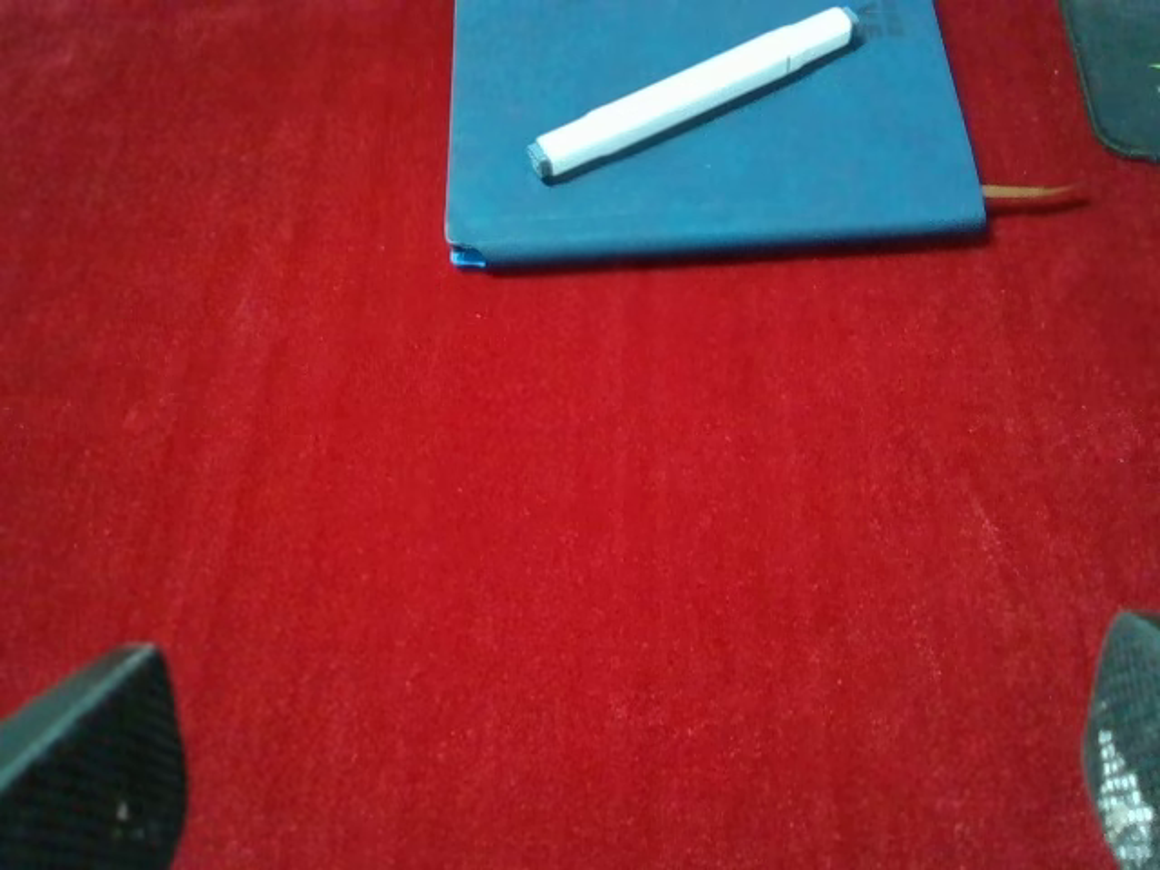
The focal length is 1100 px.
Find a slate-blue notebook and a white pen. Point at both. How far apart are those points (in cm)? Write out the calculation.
Slate-blue notebook: at (725, 183), depth: about 44.0 cm
White pen: at (689, 91), depth: about 44.8 cm
Gap in the image plane: about 4.1 cm
Depth gap = 44.8 - 44.0 = 0.8 cm
Distance = sqrt(gap in the image plane^2 + depth gap^2) = sqrt(4.1^2 + 0.8^2) = 4.2 cm
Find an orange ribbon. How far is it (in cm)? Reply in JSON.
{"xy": [1034, 191], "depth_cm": 43.5}
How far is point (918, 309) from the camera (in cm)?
42.0
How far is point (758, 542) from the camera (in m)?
0.38
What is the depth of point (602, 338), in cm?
42.3
